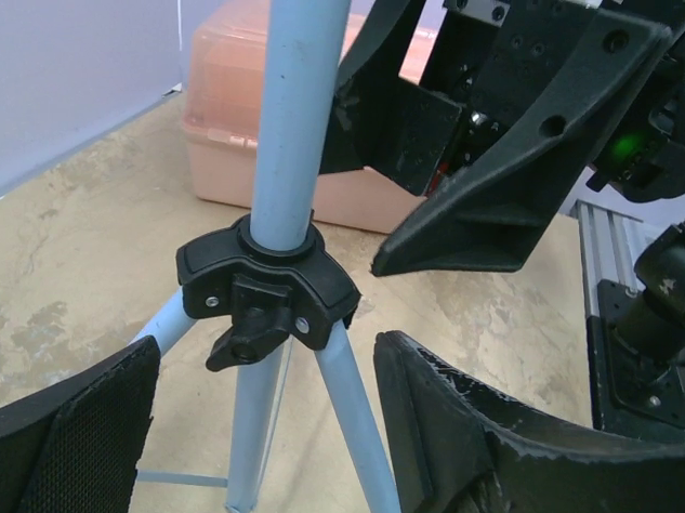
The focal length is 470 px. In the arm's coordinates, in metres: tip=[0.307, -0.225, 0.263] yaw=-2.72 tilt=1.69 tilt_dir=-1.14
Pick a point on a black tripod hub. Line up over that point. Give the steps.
Black tripod hub: at (286, 292)
Going straight down, the gripper lands at: (273, 342)
Offset right in the picture ~ 0.003 m
Offset up in the picture ~ 0.007 m
Picture right, in the arm's axes = (cos(yaw), sin(yaw)) = (cos(-2.72), sin(-2.72)) = (-0.912, -0.409)
Picture up, in the arm's axes = (-sin(yaw), cos(yaw)) = (0.409, -0.912)
Move = offset right * picture right + offset up * picture up = 0.003 * (-0.912, -0.409) + 0.007 * (0.409, -0.912) = (0.000, -0.008) m
Target = tip + move = (0.307, -0.225) + (0.000, -0.008) = (0.307, -0.233) m
Distance to move = sqrt(0.000**2 + (-0.008)**2) = 0.008 m
Already lined up (within 0.02 m)? 0.008 < 0.02, so yes
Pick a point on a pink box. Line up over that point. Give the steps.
Pink box: at (359, 200)
Going straight down, the gripper lands at: (273, 342)
Offset right in the picture ~ 0.108 m
Offset up in the picture ~ 0.383 m
Picture right, in the arm's axes = (cos(yaw), sin(yaw)) = (cos(-2.72), sin(-2.72)) = (-0.912, -0.409)
Picture up, in the arm's axes = (-sin(yaw), cos(yaw)) = (0.409, -0.912)
Move = offset right * picture right + offset up * picture up = 0.108 * (-0.912, -0.409) + 0.383 * (0.409, -0.912) = (0.058, -0.393) m
Target = tip + move = (0.307, -0.225) + (0.058, -0.393) = (0.365, -0.618) m
Distance to move = sqrt(0.058**2 + (-0.393)**2) = 0.397 m
Already lined up (within 0.02 m)? 0.397 >= 0.02, so no
